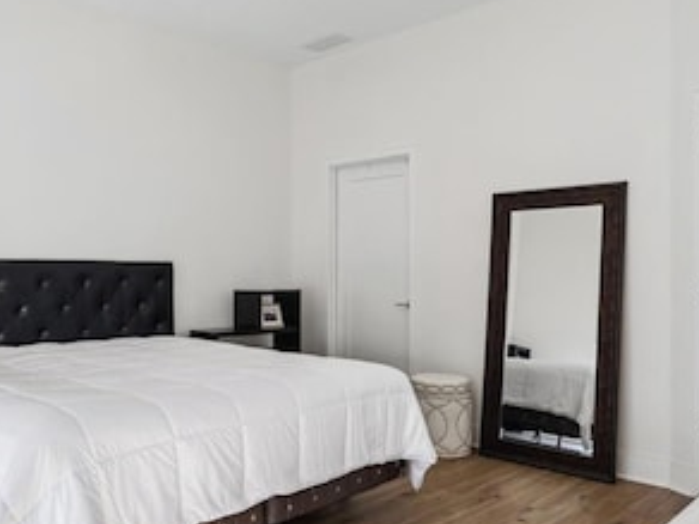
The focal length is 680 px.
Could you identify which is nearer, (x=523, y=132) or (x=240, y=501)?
(x=240, y=501)

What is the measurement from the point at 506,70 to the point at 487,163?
1.94 ft

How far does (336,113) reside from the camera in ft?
17.8

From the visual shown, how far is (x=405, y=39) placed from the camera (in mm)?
4994

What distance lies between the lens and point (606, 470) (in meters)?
3.94

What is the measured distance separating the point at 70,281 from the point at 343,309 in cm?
226

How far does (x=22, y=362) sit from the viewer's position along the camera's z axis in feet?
10.1

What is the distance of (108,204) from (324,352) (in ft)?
7.06

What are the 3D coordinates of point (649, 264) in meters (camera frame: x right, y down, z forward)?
(1.58, 0.01, 3.95)

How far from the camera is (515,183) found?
4466 mm

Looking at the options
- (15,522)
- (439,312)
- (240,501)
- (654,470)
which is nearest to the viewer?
(15,522)

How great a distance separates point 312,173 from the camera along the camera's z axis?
5588 mm

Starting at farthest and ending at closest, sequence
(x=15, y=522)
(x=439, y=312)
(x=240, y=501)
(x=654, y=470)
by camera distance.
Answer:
1. (x=439, y=312)
2. (x=654, y=470)
3. (x=240, y=501)
4. (x=15, y=522)

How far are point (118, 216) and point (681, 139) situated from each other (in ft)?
10.9

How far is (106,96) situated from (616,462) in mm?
3802

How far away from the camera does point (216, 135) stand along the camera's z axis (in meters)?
5.11

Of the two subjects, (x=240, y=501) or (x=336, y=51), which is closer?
(x=240, y=501)

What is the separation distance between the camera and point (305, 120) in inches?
222

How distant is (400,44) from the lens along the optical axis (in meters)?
5.02

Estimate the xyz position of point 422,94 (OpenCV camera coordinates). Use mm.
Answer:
(480, -1182, 4910)

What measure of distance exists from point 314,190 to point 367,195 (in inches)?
19.2

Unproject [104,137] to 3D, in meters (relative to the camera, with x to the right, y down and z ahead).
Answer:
(-1.65, -0.84, 4.34)

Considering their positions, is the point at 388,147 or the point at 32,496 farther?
the point at 388,147
